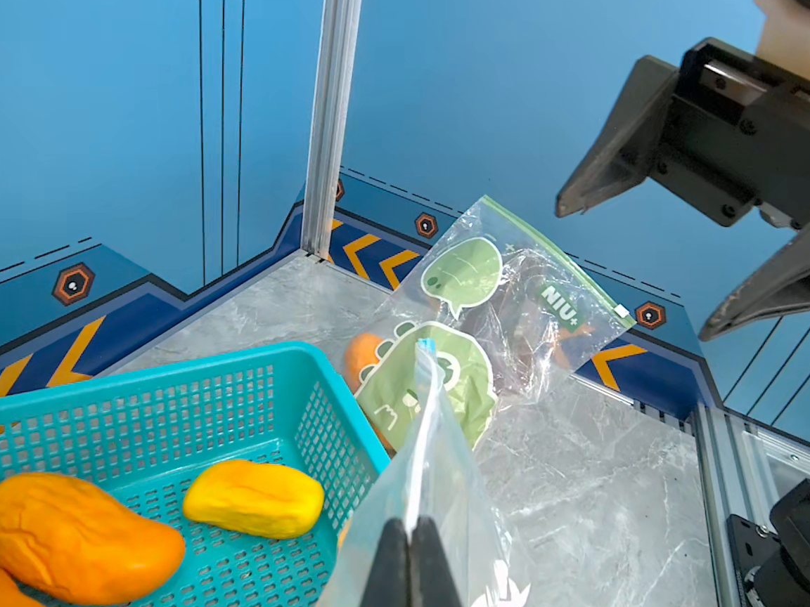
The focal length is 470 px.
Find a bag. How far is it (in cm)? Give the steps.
Position in the image: (513, 313)
Endpoints: (416, 265), (526, 403)
Span in the image = √((526 − 416)² + (403 − 265)²) = 176 px
Actual span ≈ 21.4 cm
Distance = focal length × actual span ÷ span in the image = 470 × 21.4 ÷ 176 = 57.1 cm
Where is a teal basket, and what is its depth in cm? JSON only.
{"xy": [133, 433], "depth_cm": 44.4}
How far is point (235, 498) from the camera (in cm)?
41.8
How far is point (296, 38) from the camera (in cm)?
71.4
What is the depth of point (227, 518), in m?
0.419
